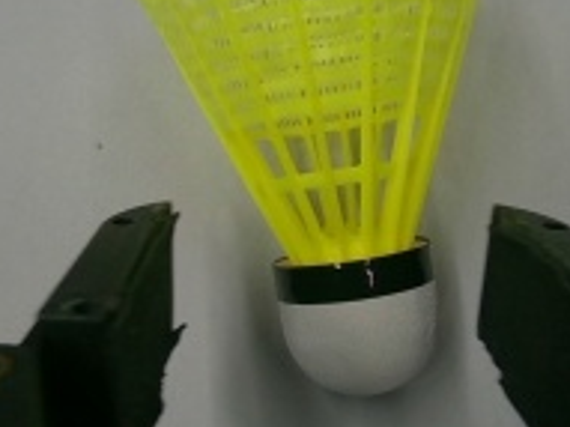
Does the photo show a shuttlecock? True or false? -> true
